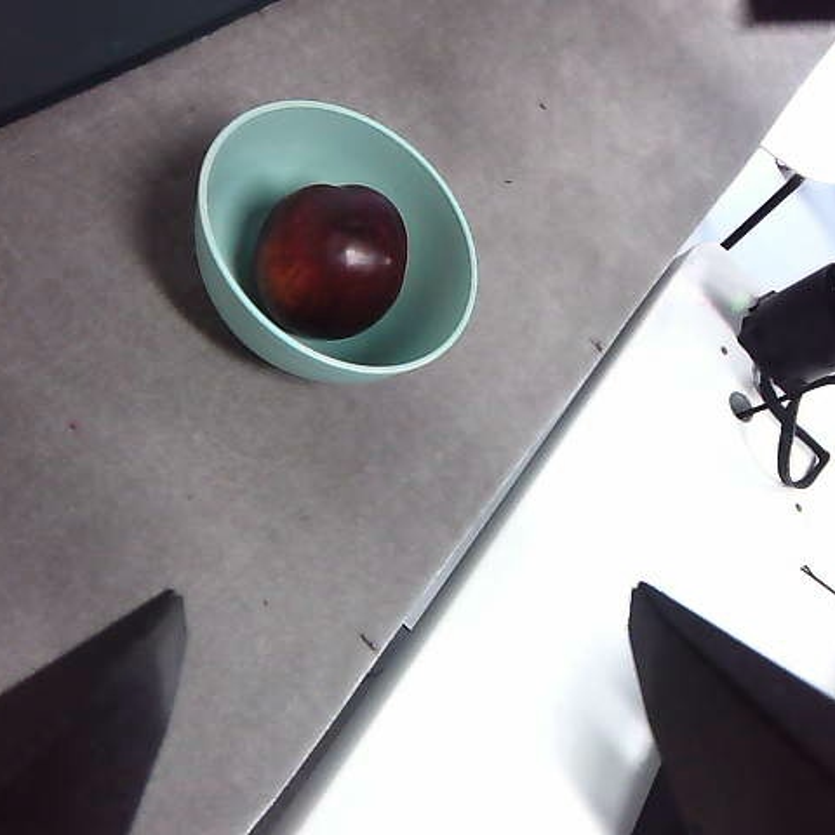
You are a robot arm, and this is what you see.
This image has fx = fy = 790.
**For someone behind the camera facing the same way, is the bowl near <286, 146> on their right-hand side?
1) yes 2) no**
2) no

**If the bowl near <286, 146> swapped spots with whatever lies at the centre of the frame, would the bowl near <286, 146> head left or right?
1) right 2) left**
1) right

